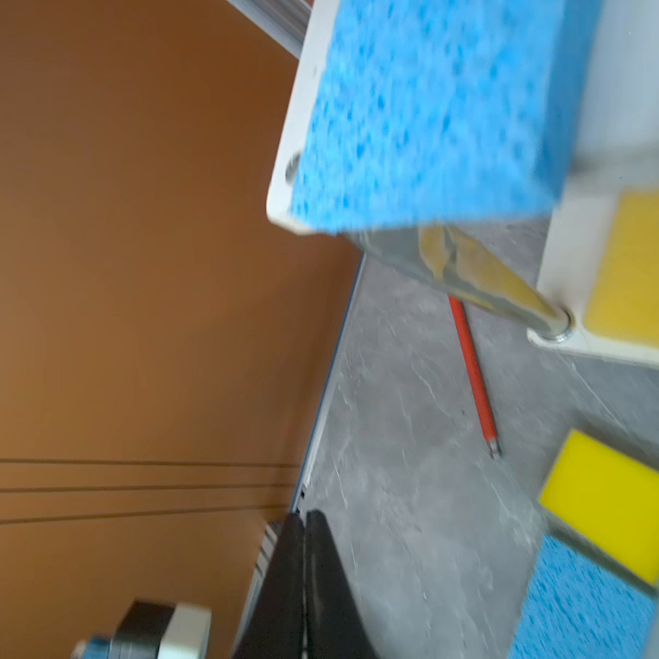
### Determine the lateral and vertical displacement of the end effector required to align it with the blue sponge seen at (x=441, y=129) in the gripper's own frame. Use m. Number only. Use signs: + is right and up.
[0.030, 0.086]

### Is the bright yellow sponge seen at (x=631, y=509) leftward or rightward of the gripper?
right

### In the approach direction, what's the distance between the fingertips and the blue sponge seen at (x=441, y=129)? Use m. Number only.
0.024

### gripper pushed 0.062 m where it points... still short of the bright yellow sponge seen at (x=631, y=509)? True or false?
True

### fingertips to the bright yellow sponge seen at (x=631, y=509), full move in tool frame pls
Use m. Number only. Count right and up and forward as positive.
[0.257, -0.164, 0.129]

